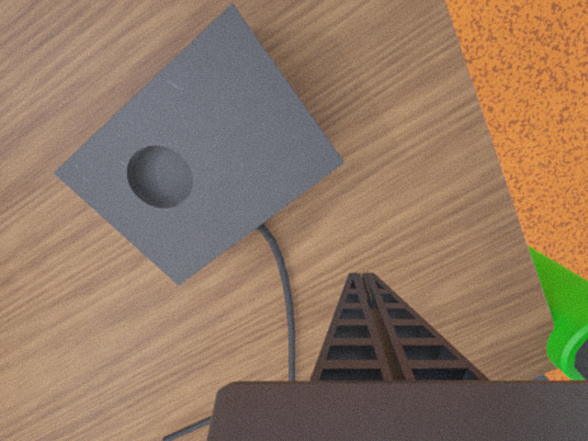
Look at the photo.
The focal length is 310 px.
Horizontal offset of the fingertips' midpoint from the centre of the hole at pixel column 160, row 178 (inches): 4.4 in
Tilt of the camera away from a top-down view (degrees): 22°
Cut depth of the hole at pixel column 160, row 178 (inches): 0.4 in
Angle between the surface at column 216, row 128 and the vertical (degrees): 90°
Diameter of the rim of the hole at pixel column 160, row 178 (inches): 1.5 in
